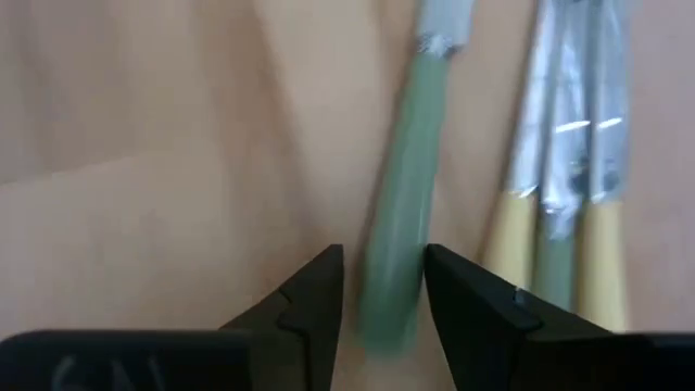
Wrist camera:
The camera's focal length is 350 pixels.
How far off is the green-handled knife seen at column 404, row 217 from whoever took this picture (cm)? 11.4
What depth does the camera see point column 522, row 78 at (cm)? 13.6
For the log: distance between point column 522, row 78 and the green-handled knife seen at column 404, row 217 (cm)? 7.5
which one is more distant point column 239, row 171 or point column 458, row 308 point column 239, row 171
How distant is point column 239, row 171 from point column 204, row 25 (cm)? 5.3
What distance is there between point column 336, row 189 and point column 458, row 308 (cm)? 5.7
